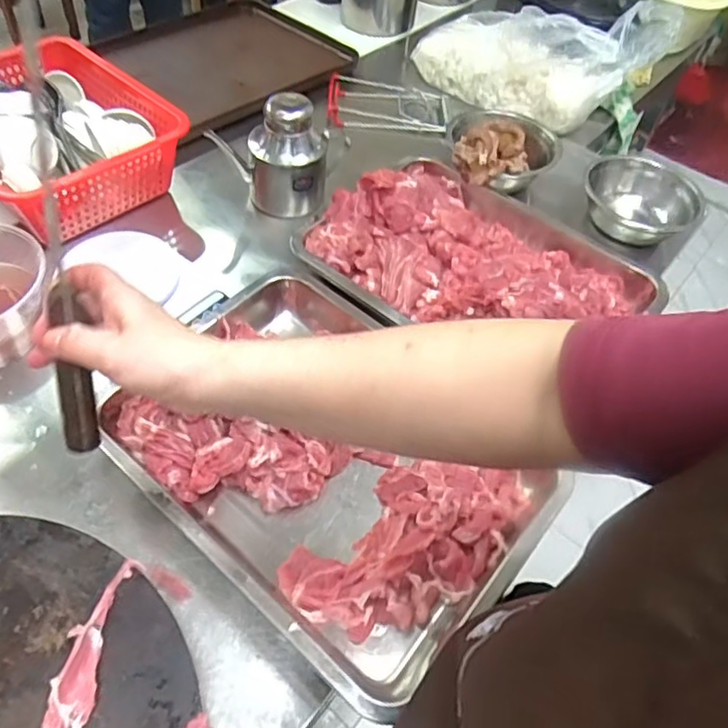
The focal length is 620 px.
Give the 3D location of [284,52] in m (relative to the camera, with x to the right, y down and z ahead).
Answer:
(-0.129, -0.508, 0.978)

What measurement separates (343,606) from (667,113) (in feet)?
7.59

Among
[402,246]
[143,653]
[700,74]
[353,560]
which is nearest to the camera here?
[143,653]

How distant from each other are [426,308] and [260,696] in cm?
36.8

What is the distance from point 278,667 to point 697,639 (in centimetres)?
35.1

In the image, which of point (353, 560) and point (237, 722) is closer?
point (237, 722)

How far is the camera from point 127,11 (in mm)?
2071

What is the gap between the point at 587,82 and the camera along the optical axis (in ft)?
2.89

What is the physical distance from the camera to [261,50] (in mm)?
984

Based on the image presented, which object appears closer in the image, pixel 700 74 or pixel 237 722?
pixel 237 722

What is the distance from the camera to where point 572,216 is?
2.717 ft

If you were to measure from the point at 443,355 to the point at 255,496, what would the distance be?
9.88 inches

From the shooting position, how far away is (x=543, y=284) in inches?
23.22

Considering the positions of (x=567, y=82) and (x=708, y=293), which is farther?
(x=708, y=293)

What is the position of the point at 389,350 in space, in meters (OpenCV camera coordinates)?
(0.014, -0.008, 0.349)

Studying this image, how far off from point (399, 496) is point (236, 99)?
26.15 inches

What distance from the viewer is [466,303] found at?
615 millimetres

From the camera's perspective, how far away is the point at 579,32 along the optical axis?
884 millimetres

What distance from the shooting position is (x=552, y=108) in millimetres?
891

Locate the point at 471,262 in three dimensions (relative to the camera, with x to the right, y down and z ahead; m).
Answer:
(0.109, -0.105, 0.639)

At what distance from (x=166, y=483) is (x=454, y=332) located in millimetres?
289

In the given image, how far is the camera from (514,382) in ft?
1.10

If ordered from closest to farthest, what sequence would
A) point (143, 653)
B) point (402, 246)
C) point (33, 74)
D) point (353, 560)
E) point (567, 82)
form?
point (143, 653), point (353, 560), point (402, 246), point (33, 74), point (567, 82)
